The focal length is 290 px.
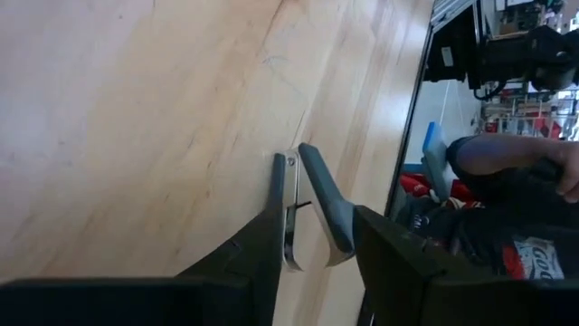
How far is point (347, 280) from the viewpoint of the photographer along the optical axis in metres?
0.19

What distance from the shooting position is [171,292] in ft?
0.12

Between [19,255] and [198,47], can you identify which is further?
[198,47]

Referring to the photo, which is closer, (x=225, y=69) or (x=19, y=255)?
(x=19, y=255)

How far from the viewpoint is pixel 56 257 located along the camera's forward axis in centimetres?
6.4

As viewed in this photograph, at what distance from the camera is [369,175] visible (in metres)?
0.21

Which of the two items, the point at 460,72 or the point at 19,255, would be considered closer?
the point at 19,255

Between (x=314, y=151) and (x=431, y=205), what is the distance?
647 millimetres

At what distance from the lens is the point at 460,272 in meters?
0.06

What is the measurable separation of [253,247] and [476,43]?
547mm

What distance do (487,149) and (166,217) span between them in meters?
0.66

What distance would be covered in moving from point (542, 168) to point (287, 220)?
1.579 ft

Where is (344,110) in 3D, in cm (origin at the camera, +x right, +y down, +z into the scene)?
(3.1, -3.3, 17.4)

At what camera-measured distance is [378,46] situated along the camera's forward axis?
0.675 ft

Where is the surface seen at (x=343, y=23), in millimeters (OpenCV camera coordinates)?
(29, -80, 165)

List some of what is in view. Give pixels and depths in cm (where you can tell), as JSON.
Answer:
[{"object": "person", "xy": [507, 172]}, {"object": "grey handle", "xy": [330, 213], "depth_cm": 10.4}]

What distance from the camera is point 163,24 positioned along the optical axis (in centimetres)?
8.4

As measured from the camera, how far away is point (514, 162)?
0.52 meters
